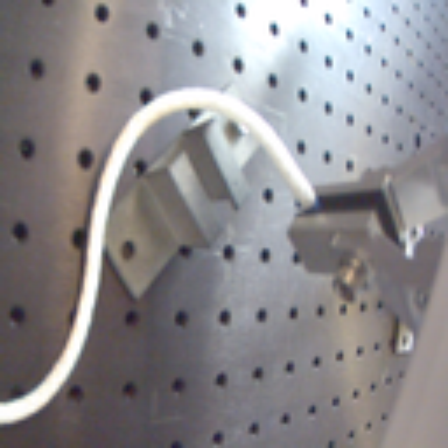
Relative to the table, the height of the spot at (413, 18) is 0.0 cm.
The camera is 14.8 cm above the table.
